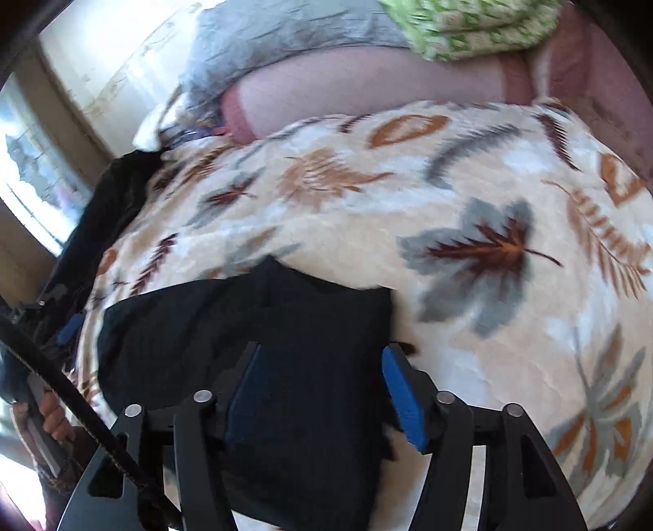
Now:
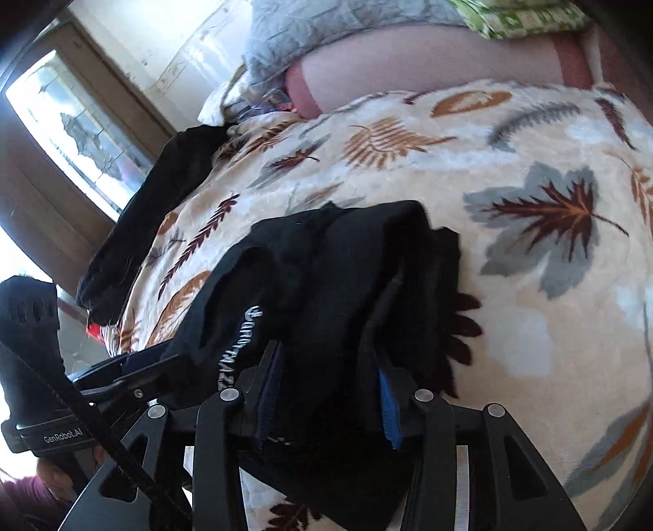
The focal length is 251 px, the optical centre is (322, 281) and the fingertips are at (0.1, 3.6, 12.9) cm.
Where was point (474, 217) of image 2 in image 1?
[408, 263]
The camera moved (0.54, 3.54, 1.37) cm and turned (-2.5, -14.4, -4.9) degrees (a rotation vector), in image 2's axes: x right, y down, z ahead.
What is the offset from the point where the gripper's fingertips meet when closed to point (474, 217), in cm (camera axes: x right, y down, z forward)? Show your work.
Same point in image 1: (408, 263)
Lens distortion: too large to triangulate
Depth by eye ~ 16.6 cm
Right of the camera ~ 11.9 cm
Down from the camera ~ -5.0 cm
From the fingertips = (right, down, depth) - fingertips = (11.9, -5.0, 16.6) - (0.1, 3.6, 12.9) = (11.8, -8.6, 3.7) cm
Is that point where the fingertips would close? no
